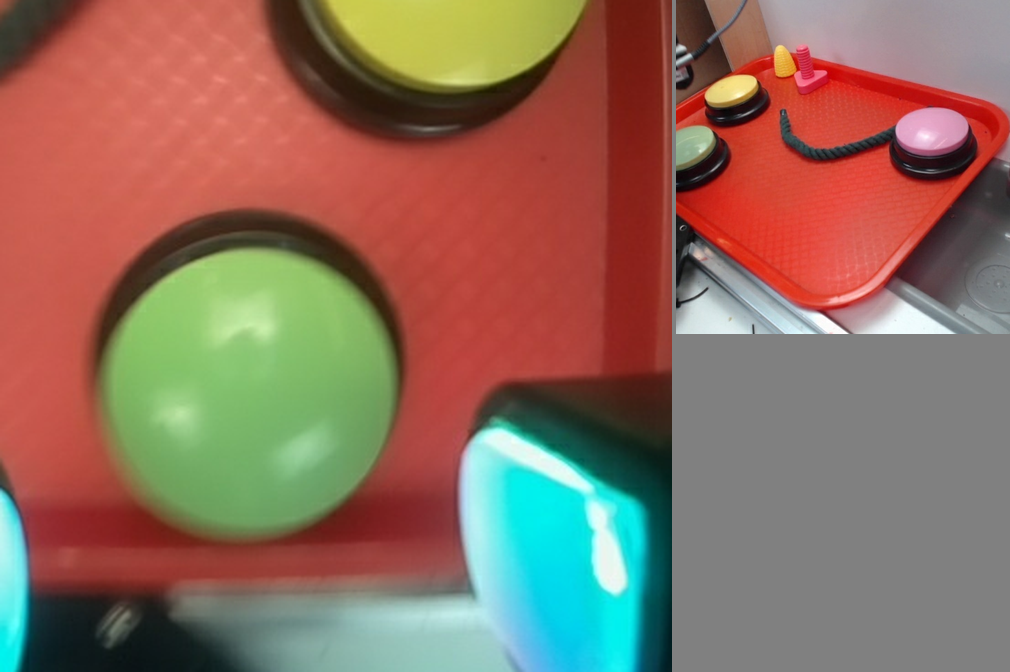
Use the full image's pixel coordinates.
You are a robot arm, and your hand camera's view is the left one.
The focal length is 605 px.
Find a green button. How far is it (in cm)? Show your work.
Location: (248, 389)
Opposite edges: (115, 457), (386, 328)
Span in the image = √((386 - 115)² + (457 - 328)²) = 300 px
True span ≈ 7.3 cm
Depth = focal length × true span / span in the image = 605 × 7.3 / 300 = 14.7 cm
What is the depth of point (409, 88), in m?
0.15
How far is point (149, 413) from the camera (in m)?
0.14
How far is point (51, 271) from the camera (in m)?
0.18
